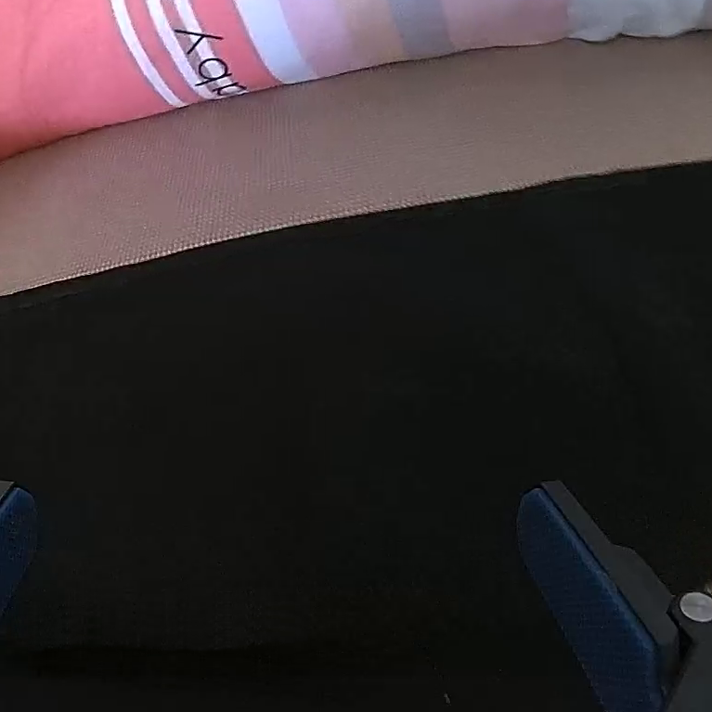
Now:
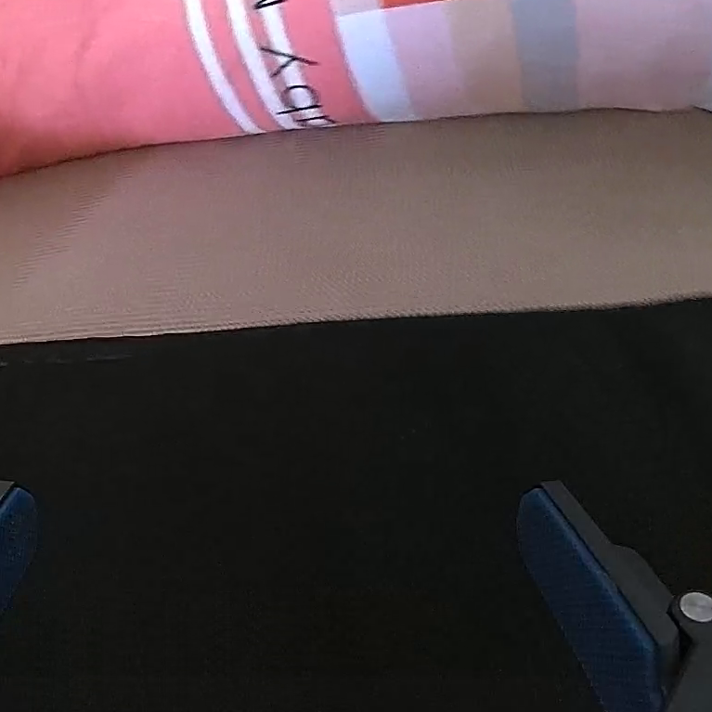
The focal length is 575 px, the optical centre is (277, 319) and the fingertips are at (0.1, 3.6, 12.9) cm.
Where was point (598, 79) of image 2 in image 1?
[466, 22]
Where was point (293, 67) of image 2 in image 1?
[204, 43]
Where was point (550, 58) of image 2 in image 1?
[420, 10]
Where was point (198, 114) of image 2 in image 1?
[130, 96]
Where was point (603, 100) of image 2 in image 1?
[476, 41]
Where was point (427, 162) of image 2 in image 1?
[329, 112]
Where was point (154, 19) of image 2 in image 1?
[86, 18]
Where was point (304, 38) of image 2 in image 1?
[211, 18]
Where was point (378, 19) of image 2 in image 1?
out of view
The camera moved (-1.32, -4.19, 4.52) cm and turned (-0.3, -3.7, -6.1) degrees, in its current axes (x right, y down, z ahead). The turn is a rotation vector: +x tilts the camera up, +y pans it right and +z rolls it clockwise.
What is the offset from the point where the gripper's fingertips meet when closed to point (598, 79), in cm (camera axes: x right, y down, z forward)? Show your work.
Match in image 1: (466, 22)
Lens distortion: too large to triangulate
Estimated depth ≈ 23.9 cm
Right of the camera ≈ 16.3 cm
Down from the camera ≈ -12.2 cm
Offset = (right, down, depth) - fingertips = (16.3, -12.2, 23.9) - (0.1, 3.6, 12.9) = (16.2, -15.8, 11.0) cm
Between the fingers? no
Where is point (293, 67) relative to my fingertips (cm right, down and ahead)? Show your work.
Match in image 1: (204, 43)
Lens distortion: too large to triangulate
Estimated depth ≈ 27.0 cm
Right of the camera ≈ 0.8 cm
Down from the camera ≈ -12.7 cm
Offset = (right, down, depth) - fingertips = (0.8, -12.7, 27.0) - (0.1, 3.6, 12.9) = (0.7, -16.3, 14.1) cm
Between the fingers? no
